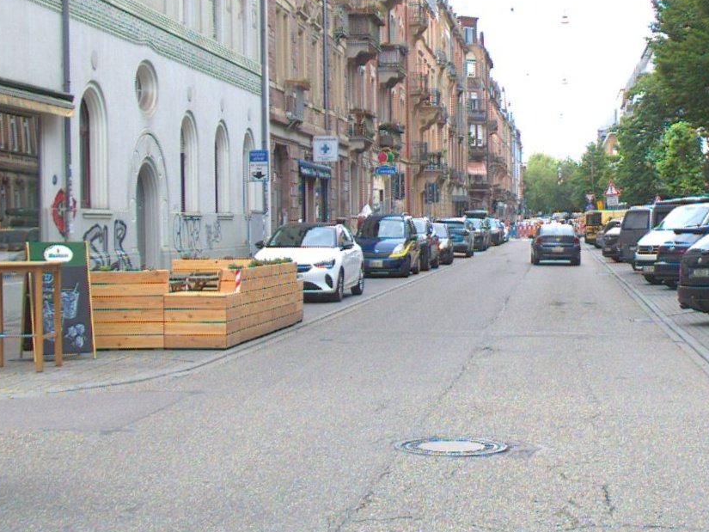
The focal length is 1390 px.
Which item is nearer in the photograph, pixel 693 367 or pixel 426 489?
pixel 426 489

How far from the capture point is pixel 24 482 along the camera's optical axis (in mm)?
8199

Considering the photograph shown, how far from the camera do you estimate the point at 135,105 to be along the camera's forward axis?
26843mm

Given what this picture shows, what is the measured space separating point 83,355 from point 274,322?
11.5 feet

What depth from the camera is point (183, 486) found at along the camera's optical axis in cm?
812

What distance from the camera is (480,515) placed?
7.36 metres

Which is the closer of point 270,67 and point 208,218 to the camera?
point 208,218

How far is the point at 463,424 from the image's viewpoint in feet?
34.7

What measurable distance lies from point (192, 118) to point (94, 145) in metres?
6.07

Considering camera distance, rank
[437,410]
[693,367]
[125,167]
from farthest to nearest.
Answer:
[125,167]
[693,367]
[437,410]

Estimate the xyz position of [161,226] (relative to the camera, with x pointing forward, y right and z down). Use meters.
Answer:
(28.61, -3.85, -0.77)

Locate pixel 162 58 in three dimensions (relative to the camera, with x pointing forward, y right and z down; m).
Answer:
(28.63, -3.85, -4.01)

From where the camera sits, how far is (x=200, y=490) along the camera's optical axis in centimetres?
806

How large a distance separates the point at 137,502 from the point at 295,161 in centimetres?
3426

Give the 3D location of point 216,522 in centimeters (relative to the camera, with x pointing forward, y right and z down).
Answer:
(721, -70, 124)

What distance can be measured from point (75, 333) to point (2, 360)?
2.84ft

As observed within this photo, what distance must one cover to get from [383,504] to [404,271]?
3027 cm

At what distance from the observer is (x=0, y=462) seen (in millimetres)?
8767

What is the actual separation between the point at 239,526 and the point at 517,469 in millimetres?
2273

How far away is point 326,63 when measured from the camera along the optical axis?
158 ft

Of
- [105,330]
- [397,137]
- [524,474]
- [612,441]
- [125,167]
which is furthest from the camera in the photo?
[397,137]

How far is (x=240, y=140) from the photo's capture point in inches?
1401
